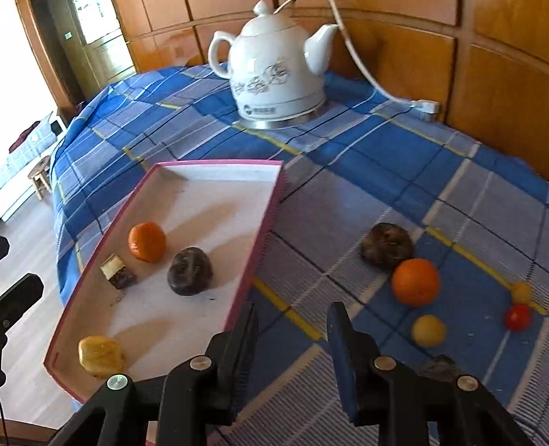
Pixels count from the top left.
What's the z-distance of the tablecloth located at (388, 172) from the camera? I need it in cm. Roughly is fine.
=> In camera coordinates, the tablecloth located at (388, 172) has a depth of 31cm.
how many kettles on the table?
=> just one
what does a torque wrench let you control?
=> how tightly a fastener is turned
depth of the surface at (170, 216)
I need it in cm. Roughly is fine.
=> The distance between the lens and the surface at (170, 216) is 33cm.
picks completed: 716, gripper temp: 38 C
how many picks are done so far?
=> 716 picks
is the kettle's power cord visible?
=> Yes, a white cord with a plug is in view.
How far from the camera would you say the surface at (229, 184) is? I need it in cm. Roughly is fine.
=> The z-distance from the camera to the surface at (229, 184) is 34cm.
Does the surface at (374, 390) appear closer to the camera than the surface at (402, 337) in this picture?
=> yep
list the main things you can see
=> white kettle, cord and plug, pink-edged tray, fruit-like items, checked tablecloth, black gripper fingers
